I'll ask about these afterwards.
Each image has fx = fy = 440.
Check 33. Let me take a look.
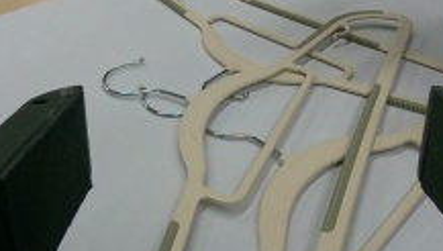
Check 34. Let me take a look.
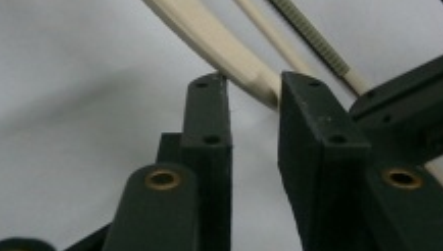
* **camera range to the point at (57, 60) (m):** 0.122
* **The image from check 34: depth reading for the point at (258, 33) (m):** 0.186
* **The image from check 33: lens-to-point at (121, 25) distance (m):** 0.428
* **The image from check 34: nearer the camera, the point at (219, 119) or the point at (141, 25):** point at (219, 119)
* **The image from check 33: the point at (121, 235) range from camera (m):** 0.240
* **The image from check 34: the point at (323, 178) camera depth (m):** 0.073
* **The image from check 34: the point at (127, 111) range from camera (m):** 0.129
